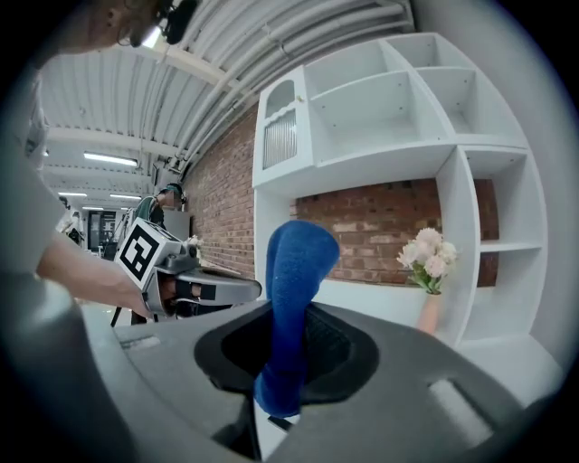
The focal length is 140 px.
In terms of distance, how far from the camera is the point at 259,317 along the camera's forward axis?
78 mm

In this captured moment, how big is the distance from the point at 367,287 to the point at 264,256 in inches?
18.36

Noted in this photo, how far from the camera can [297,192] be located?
25.83 inches

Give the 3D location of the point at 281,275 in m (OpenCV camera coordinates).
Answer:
(-0.007, 0.035, 0.103)

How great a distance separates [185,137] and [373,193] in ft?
8.194

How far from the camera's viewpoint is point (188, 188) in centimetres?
243.4

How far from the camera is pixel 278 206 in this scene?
693 millimetres

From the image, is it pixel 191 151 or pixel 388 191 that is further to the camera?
pixel 191 151

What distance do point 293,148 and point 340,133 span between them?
1.104ft

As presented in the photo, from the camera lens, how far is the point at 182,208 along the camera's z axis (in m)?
2.459

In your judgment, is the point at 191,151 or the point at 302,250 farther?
the point at 191,151

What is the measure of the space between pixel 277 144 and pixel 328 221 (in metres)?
0.447

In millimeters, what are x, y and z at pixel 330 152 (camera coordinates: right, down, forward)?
(171, -339, 528)

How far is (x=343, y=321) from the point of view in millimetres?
67

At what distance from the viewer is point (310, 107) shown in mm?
427

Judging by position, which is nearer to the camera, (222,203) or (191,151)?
(222,203)

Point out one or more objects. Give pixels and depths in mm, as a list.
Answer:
- cloth [294, 280]: 101 mm

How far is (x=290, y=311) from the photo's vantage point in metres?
0.094
